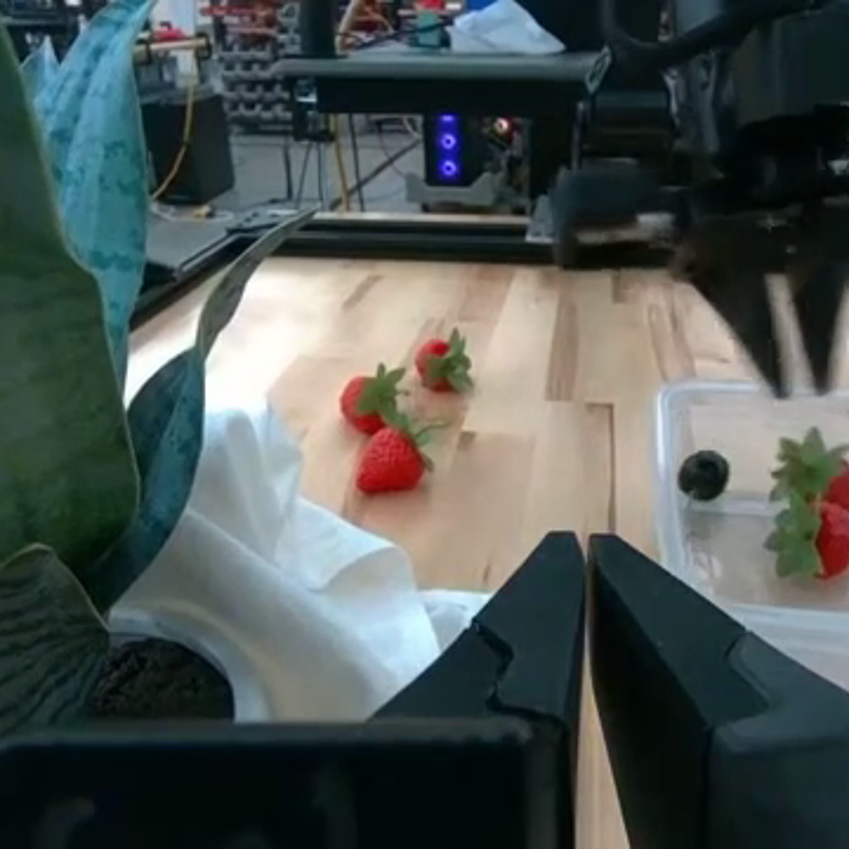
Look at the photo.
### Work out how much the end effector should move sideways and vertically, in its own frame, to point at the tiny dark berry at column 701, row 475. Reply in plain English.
To center the tiny dark berry at column 701, row 475 on the tool axis, the gripper moves 8.5 cm right and 9.9 cm down.

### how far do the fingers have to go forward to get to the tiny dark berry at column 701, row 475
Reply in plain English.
Along the tool axis, the tiny dark berry at column 701, row 475 sits beyond the tool tip by 26.5 cm.

